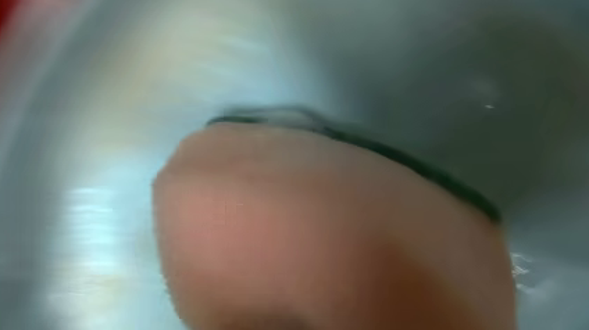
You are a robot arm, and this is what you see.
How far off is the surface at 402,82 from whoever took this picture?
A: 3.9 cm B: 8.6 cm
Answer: B
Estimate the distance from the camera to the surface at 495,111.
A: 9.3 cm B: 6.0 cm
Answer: A
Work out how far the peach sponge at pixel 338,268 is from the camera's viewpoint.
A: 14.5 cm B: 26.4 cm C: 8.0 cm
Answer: C
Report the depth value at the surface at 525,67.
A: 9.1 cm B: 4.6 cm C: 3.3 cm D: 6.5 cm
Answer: A
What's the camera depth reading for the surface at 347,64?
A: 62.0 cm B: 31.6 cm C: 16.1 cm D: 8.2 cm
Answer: D
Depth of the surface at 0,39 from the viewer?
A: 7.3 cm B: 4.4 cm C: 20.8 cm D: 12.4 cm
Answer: A
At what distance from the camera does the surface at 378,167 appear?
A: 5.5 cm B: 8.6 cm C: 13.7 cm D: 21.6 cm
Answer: B
